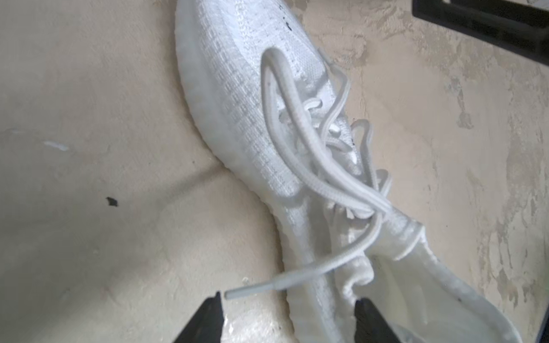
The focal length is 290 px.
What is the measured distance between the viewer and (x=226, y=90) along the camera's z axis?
0.141 metres

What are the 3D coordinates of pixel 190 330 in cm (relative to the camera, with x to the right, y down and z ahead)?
(-2.3, 4.0, 8.2)

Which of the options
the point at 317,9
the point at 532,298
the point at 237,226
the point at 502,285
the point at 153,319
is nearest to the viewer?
the point at 153,319

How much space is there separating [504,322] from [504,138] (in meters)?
0.316

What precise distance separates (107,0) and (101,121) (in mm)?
61

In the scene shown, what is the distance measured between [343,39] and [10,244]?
23.3cm

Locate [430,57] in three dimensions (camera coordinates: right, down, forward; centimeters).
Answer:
(16.4, -11.2, 28.4)

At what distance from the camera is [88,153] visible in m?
0.139

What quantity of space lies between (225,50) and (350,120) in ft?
0.391

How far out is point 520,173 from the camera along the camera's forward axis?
35.4 centimetres

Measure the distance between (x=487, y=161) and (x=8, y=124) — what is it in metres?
0.406

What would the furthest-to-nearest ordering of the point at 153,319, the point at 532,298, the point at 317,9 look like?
the point at 532,298 → the point at 317,9 → the point at 153,319

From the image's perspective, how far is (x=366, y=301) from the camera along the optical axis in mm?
89

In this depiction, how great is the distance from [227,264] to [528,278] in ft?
1.229

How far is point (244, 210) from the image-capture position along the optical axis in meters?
0.173

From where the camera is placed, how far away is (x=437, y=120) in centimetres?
27.8

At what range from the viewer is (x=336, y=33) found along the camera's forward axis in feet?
0.732

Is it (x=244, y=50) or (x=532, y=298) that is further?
(x=532, y=298)

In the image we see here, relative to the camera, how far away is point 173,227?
154mm

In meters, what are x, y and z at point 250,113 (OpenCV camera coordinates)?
(-0.012, -0.027, 0.140)

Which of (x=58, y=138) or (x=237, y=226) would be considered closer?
(x=58, y=138)

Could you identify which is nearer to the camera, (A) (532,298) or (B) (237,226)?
(B) (237,226)

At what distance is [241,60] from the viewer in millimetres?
140
